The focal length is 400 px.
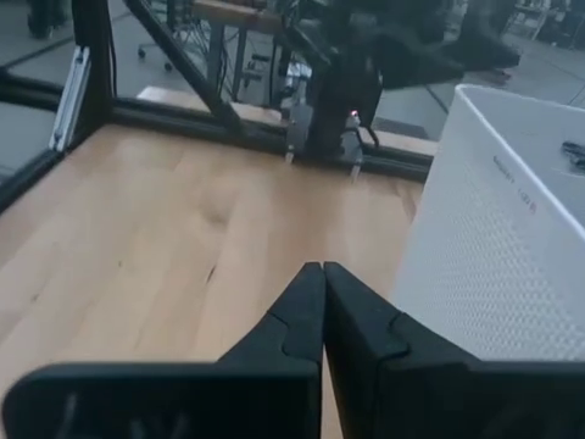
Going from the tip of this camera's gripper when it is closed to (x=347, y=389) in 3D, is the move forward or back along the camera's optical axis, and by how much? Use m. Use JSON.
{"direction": "back", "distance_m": 0.028}

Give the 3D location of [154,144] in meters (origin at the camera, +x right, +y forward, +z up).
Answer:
(-0.207, 0.586, 0.112)

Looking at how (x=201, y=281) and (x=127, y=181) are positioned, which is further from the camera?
(x=127, y=181)

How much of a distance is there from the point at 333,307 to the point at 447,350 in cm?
3.0

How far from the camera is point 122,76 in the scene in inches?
24.76

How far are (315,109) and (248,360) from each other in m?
0.565

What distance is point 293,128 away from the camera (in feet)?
2.063

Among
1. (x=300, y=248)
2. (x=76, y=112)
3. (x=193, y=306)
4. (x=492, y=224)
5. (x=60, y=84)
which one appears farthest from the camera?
(x=60, y=84)

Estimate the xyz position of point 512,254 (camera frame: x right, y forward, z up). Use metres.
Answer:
(0.100, 0.180, -0.016)

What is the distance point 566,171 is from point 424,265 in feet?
0.478

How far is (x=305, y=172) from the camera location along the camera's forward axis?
0.608 meters

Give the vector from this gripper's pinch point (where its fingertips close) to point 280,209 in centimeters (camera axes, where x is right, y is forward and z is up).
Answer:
(-2.4, 40.4, 3.2)

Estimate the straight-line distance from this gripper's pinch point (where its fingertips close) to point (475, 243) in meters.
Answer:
0.145

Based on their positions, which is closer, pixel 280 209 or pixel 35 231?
pixel 35 231

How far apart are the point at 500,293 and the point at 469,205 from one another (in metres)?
0.070

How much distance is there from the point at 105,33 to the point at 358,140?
40.8 centimetres

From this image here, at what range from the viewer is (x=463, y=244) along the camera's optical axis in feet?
0.781

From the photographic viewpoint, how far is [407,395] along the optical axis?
5.1 cm

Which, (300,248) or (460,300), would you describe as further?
(300,248)

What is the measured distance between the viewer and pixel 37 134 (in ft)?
1.832

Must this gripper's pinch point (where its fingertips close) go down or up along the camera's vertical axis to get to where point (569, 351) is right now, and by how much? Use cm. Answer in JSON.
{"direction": "down", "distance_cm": 2.9}

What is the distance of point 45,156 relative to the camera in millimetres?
500

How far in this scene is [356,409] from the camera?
7.5 cm

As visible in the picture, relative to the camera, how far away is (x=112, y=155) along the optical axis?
0.538 metres

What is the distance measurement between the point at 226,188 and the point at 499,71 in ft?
1.131

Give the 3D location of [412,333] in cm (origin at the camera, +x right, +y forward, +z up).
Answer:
(2.0, 6.7, -1.9)

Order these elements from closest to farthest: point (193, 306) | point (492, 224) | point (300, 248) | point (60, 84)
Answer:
1. point (492, 224)
2. point (193, 306)
3. point (300, 248)
4. point (60, 84)
